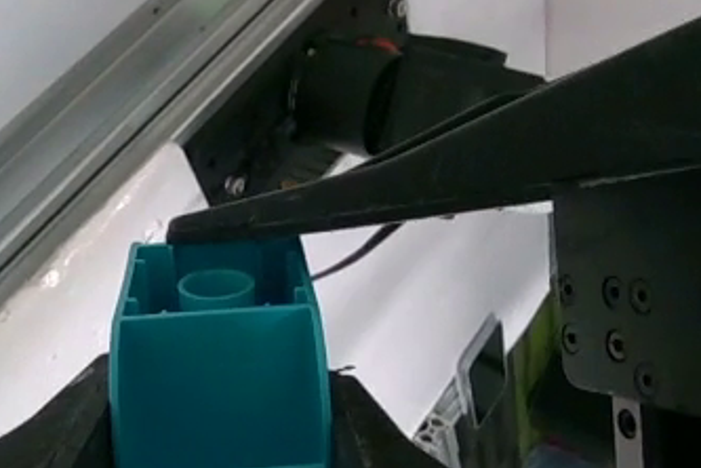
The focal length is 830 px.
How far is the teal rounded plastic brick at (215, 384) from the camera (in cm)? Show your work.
True size ~ 3.3 cm
Edges: (109, 392), (328, 377)
Size in the image = sqrt((328 - 109)**2 + (392 - 377)**2) = 220 px
Distance = focal length * true size / size in the image = 830 * 3.3 / 220 = 12.4 cm
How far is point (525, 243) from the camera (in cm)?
89.8
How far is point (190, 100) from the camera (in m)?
0.45
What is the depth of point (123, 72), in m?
0.41
